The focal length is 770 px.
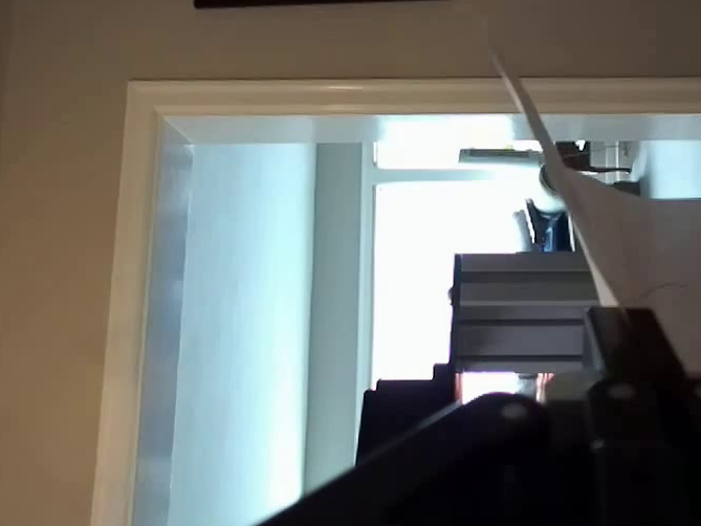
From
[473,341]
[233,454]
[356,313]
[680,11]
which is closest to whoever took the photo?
[473,341]

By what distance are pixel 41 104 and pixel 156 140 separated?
0.406 metres

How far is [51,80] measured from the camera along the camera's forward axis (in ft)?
8.760

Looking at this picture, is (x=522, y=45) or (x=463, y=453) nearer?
(x=463, y=453)

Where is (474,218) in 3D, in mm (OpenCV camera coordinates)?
(939, -338, 5760)

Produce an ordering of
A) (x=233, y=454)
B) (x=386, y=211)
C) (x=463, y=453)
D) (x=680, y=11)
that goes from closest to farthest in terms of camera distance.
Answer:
(x=463, y=453) → (x=680, y=11) → (x=233, y=454) → (x=386, y=211)

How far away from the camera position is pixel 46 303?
2.514 meters

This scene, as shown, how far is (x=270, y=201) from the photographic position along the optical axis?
4349 millimetres

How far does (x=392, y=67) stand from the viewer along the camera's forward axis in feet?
8.044

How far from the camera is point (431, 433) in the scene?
0.114 meters

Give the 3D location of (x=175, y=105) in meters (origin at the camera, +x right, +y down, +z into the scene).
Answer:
(-0.538, -0.497, 2.558)

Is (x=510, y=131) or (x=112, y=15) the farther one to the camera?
(x=112, y=15)

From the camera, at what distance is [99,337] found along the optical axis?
2.458 meters

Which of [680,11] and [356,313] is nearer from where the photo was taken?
[680,11]

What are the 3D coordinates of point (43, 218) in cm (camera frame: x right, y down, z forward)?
(-93.2, -13.6, 257.5)

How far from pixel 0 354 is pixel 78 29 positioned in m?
1.062

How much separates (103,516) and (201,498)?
84.1cm

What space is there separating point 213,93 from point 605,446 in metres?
2.548

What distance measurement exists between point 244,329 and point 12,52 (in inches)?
62.40

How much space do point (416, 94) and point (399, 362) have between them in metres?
3.435

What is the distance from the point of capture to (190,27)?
2614 millimetres

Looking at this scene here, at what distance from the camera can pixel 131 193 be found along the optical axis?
2.536m

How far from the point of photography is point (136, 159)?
255.5cm
